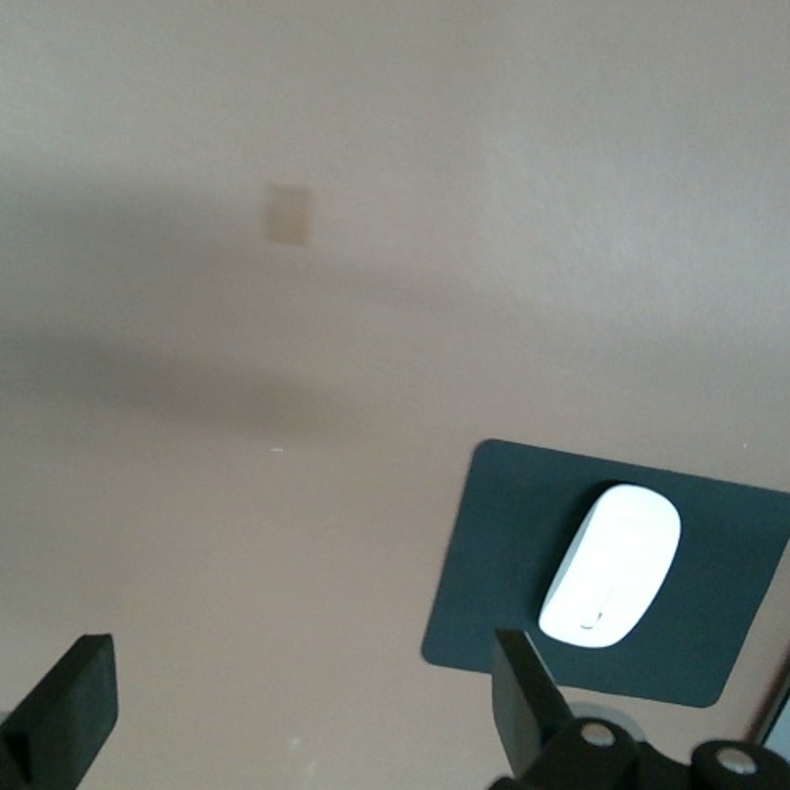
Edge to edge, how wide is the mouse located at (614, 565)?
~62 millimeters
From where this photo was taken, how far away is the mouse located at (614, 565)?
~375 millimeters
